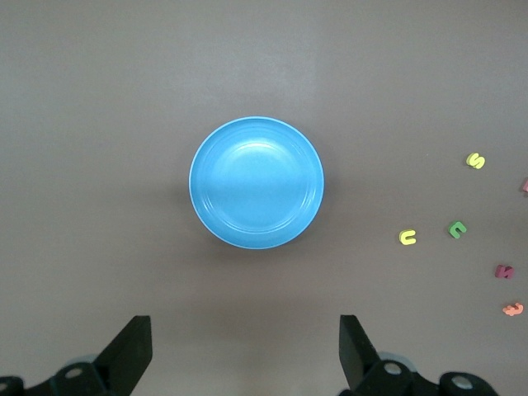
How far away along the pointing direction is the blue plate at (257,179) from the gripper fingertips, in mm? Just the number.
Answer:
324
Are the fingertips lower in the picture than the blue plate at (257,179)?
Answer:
yes
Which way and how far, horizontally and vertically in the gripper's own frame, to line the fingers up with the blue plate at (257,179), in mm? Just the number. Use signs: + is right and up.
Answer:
-3, 67
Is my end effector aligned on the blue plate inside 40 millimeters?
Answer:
no
